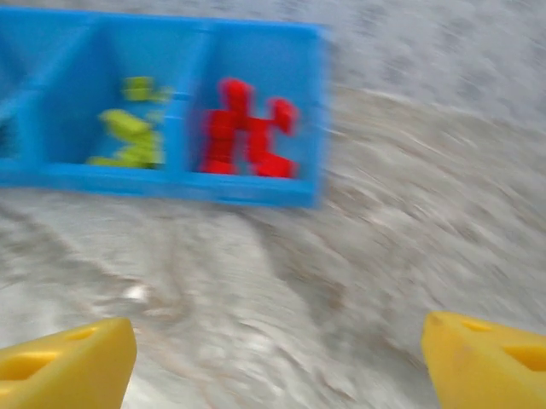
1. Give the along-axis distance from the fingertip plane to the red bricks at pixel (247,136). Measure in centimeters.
About 36.7 centimetres.
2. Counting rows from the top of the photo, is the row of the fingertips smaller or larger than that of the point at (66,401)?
Smaller.
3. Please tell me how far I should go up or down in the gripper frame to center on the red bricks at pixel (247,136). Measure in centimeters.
Down: 3.4 centimetres.
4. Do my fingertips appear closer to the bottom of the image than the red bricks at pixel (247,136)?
Yes.
